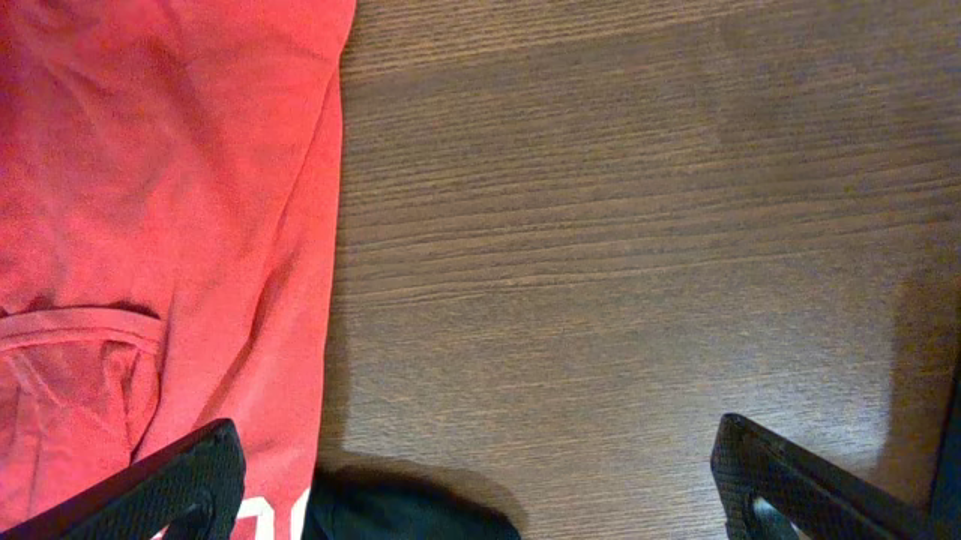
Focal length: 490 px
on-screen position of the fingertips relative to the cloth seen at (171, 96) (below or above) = Below.
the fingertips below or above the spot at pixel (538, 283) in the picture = Below.
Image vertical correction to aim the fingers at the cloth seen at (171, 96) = Up.
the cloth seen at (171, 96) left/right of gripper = Left.
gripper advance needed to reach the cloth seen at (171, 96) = 0.144 m.
